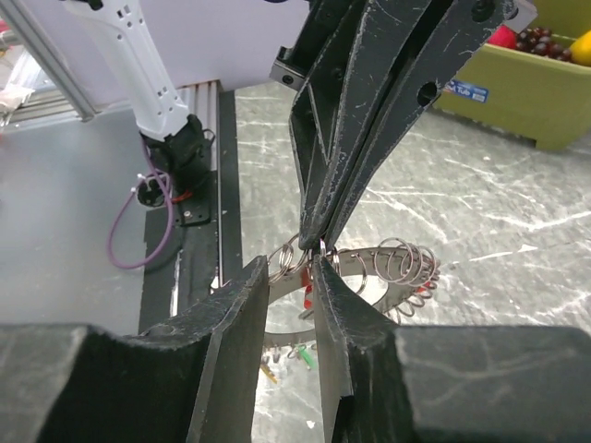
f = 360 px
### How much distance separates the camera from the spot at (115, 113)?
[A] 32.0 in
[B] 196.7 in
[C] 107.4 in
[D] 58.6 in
A

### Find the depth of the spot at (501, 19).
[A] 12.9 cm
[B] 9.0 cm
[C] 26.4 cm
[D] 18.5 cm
A

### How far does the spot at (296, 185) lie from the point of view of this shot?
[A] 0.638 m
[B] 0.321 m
A

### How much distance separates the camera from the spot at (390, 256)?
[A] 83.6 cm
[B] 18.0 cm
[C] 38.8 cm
B

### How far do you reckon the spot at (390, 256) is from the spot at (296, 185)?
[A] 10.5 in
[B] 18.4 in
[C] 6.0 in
B

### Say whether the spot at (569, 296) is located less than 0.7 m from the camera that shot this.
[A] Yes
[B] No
A

